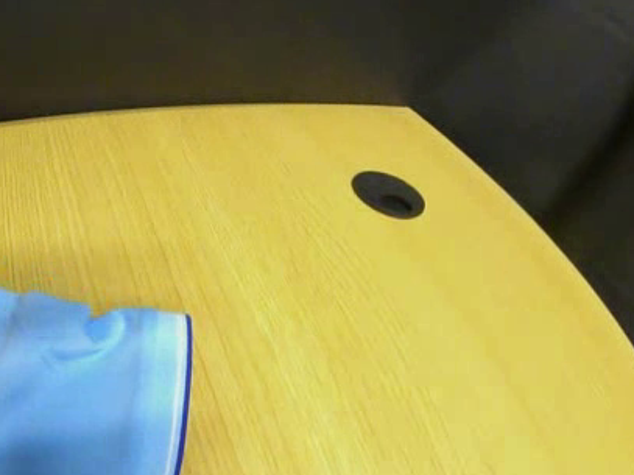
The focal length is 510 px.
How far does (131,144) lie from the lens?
321mm

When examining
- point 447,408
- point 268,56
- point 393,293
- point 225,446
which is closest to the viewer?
point 225,446

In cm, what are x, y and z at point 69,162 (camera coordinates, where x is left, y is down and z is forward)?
(15.4, -5.8, 28.7)

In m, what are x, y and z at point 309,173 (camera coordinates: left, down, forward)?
(0.004, -0.048, 0.340)

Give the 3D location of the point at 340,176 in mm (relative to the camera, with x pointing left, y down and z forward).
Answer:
(-18, -47, 346)

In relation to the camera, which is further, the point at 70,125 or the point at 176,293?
the point at 70,125

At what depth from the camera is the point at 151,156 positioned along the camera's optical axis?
12.37 inches

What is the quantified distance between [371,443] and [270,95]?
324 millimetres

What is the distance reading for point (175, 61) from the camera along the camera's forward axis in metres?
0.340

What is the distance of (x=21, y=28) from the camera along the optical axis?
0.249m

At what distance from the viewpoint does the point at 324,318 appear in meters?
0.241

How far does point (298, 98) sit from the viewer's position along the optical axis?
43.3cm

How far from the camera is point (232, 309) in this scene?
0.228 metres

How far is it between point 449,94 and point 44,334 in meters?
0.467

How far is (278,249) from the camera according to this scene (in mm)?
268

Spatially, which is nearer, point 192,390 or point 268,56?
point 192,390

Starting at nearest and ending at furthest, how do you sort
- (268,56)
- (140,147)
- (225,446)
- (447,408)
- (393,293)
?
1. (225,446)
2. (447,408)
3. (393,293)
4. (140,147)
5. (268,56)

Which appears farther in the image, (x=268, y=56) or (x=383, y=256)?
(x=268, y=56)

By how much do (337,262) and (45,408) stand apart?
17.1 centimetres

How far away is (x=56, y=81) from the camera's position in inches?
11.79

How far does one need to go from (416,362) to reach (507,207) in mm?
211

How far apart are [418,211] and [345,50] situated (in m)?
0.177

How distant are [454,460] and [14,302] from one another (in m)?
0.220
